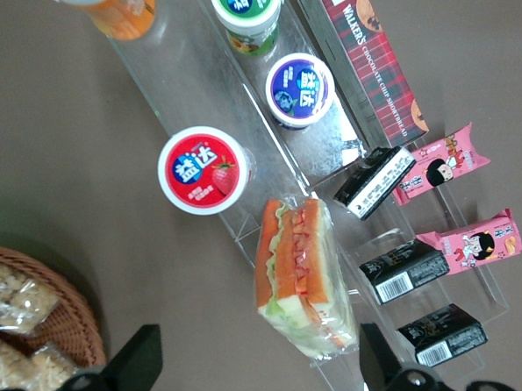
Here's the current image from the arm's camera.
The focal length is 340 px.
> Depth reading at the sandwich? (Unit: cm) Round it. Number only.
19
> In end-effector terms, how much left/right and up/down until the tool tip points at the sandwich? (Unit: cm) Round it. Number only. Use signs: + is right and up.
2, 0
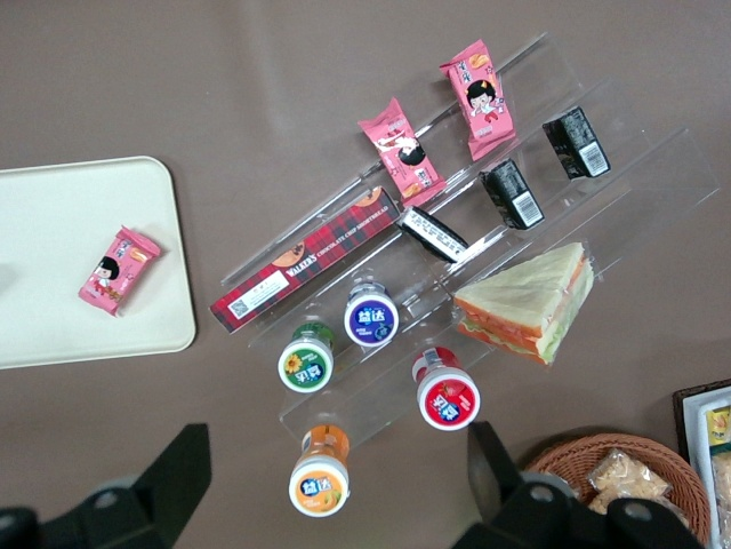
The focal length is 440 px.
> Depth reading at the sandwich? (Unit: cm) Round it. Number only.
37
